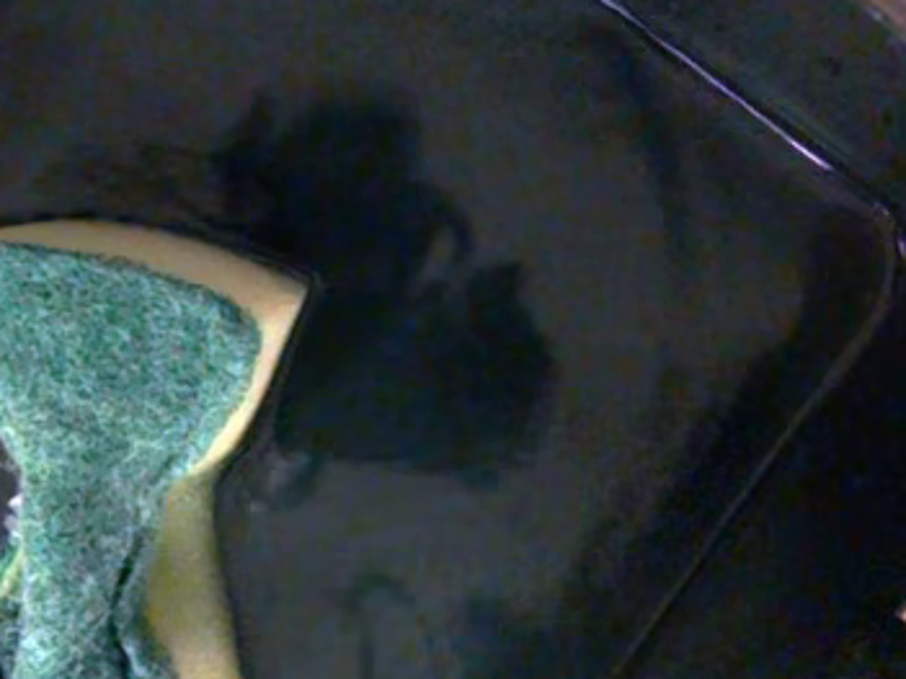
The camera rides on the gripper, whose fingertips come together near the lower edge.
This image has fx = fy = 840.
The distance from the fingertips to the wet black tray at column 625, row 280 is 3.5 in.
